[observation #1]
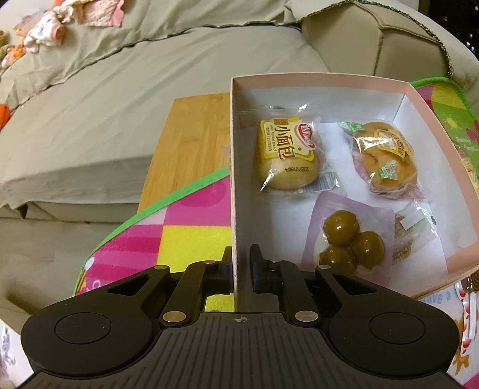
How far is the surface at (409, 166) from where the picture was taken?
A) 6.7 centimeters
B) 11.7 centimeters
B) 11.7 centimeters
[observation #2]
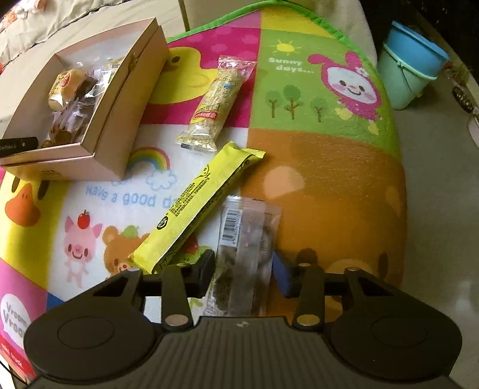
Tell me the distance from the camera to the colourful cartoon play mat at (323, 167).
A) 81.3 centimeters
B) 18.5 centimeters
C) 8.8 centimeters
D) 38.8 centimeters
B) 18.5 centimeters
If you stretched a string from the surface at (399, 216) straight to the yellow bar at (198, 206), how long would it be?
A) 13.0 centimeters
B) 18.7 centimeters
B) 18.7 centimeters
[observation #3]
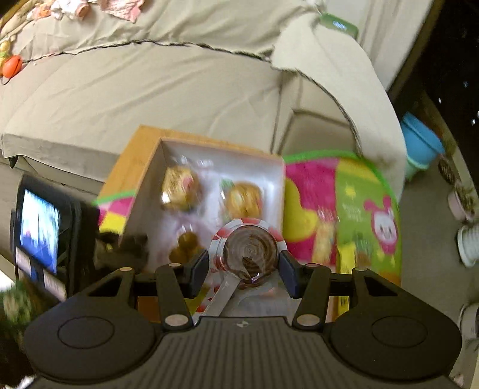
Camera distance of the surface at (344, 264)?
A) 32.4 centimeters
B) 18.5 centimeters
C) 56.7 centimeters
A) 32.4 centimeters
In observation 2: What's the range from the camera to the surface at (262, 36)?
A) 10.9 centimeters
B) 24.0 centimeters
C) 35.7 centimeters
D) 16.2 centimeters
B) 24.0 centimeters
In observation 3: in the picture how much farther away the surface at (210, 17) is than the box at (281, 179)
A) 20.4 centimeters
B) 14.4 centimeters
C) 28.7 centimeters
C) 28.7 centimeters
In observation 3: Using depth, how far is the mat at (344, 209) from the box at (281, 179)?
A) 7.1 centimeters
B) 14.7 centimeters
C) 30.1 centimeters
B) 14.7 centimeters
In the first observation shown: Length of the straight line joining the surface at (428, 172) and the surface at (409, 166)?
1.8 centimeters.
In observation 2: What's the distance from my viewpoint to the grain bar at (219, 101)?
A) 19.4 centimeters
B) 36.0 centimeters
A) 19.4 centimeters
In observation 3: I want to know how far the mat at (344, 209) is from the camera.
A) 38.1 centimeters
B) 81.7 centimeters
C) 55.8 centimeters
A) 38.1 centimeters
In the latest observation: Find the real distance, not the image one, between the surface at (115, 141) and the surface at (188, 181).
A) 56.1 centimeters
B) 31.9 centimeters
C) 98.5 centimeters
B) 31.9 centimeters
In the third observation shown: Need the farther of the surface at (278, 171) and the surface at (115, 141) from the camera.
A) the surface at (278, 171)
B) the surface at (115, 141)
B) the surface at (115, 141)
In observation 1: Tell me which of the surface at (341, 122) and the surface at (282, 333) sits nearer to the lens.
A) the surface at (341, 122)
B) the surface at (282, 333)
B) the surface at (282, 333)
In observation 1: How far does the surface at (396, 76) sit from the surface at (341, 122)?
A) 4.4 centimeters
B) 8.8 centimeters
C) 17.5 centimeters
B) 8.8 centimeters
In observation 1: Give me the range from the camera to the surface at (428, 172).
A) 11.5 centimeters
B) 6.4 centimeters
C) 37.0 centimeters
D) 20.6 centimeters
A) 11.5 centimeters
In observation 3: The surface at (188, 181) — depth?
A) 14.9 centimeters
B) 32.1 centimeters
B) 32.1 centimeters
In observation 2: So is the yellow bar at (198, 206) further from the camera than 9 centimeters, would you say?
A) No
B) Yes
B) Yes
